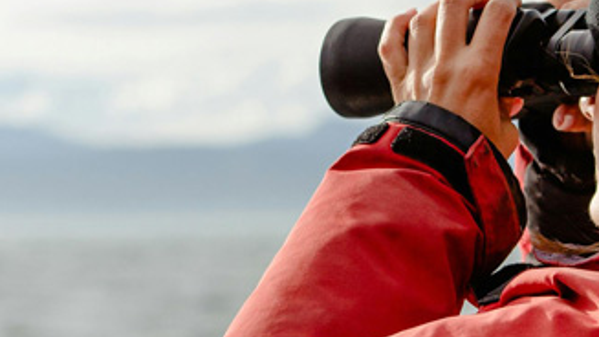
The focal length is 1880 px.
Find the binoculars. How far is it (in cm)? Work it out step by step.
Location: (524, 70)
Opposite edges: (319, 70), (594, 55)
Size in pixels = √((594 − 319)² + (70 − 55)²) = 275 px
Physical size ≈ 20.2 cm
Depth = focal length × physical size ÷ size in pixels = 1880 × 20.2 ÷ 275 = 138.1 cm
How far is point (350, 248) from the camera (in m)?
1.18
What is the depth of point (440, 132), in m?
1.26
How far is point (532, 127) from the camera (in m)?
1.55
